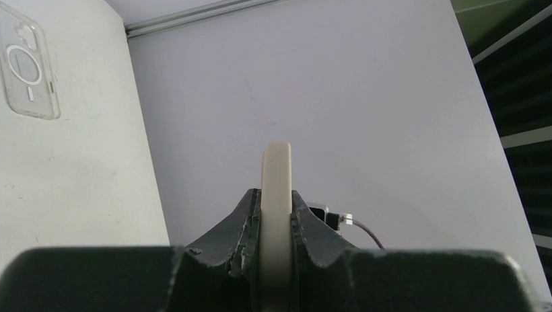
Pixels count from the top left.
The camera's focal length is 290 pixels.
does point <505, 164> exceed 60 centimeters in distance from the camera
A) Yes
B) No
A
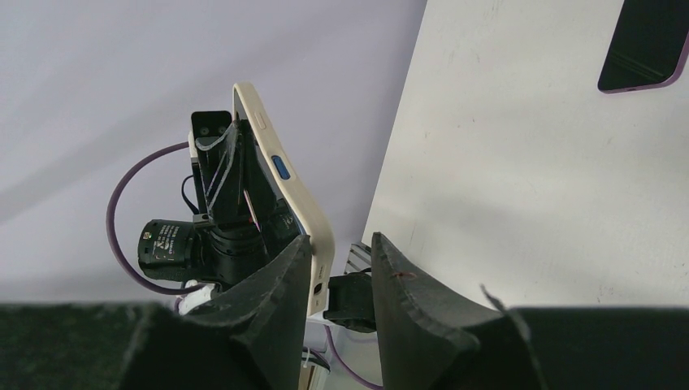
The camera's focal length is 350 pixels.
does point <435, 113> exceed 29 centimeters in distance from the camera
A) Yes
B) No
A
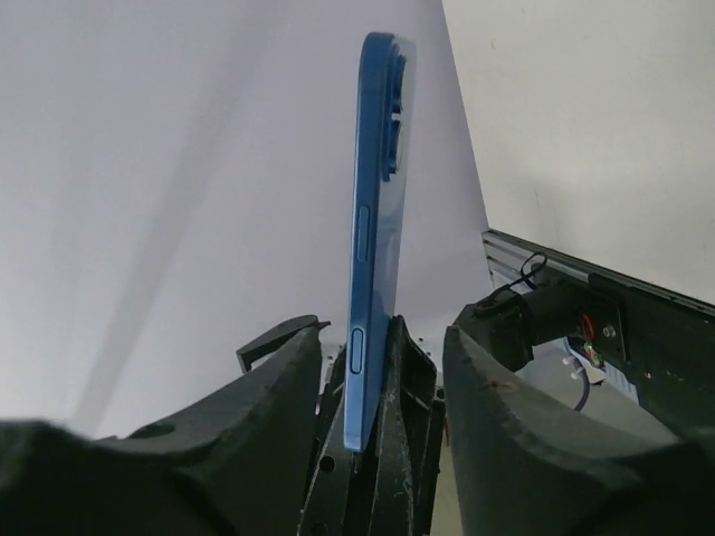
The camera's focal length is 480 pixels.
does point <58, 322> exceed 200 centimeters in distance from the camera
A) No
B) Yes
A
